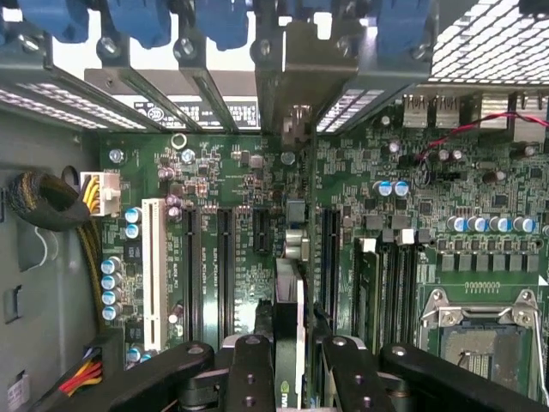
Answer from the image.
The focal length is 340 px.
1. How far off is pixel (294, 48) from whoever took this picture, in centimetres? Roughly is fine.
9cm
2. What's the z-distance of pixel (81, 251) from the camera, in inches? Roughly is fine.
8in
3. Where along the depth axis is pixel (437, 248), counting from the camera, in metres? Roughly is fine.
0.20m
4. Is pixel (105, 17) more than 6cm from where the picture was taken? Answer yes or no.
yes
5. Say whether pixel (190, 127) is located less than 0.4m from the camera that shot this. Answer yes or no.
yes
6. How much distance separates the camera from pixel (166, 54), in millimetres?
89mm
